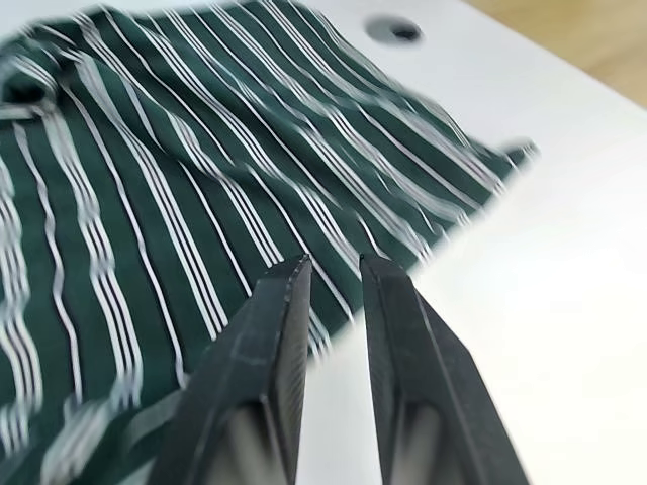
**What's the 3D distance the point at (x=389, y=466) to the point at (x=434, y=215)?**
Measured in 3D, the distance from the point at (x=389, y=466) to the point at (x=434, y=215) is 164mm.

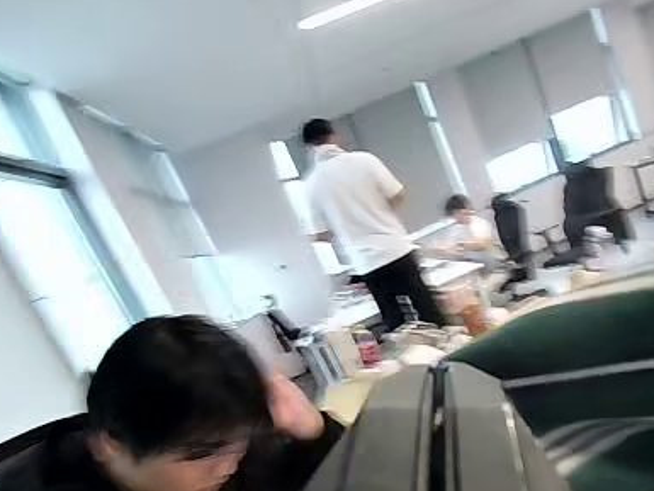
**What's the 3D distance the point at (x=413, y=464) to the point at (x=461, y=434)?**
Measured in 3D, the distance from the point at (x=413, y=464) to the point at (x=461, y=434) is 8mm.

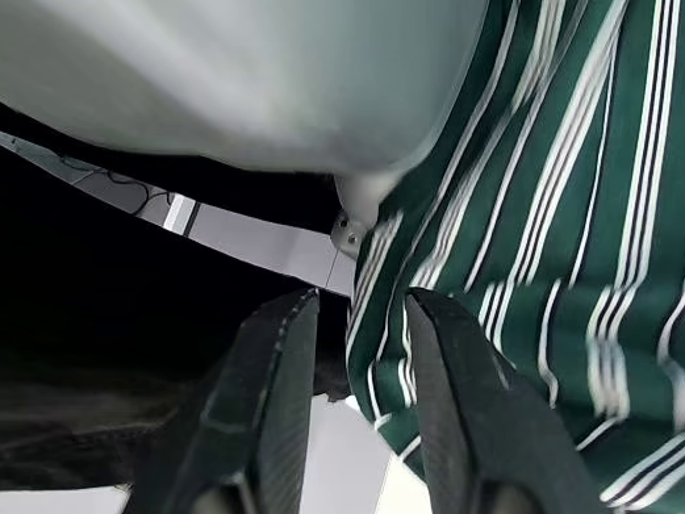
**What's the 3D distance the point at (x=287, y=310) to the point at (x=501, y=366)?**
Measured in 3D, the distance from the point at (x=287, y=310) to the point at (x=501, y=366) is 41mm.

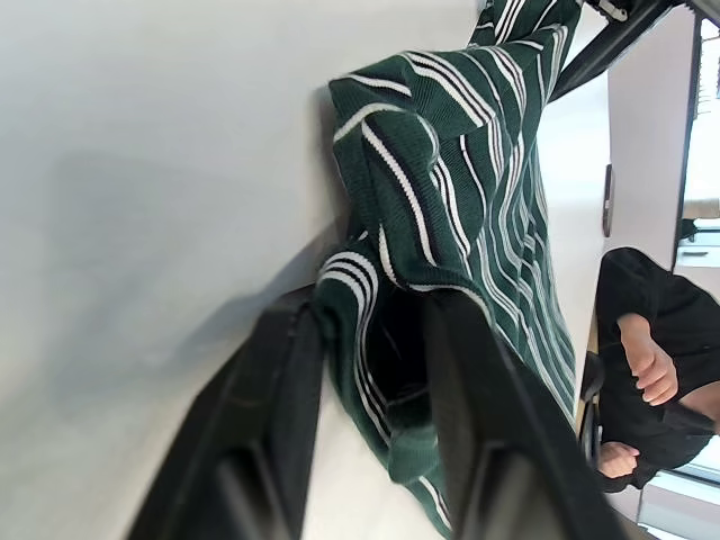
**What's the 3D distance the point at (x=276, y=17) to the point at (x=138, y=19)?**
Measured in 3D, the distance from the point at (x=276, y=17) to the point at (x=138, y=19) is 34mm.

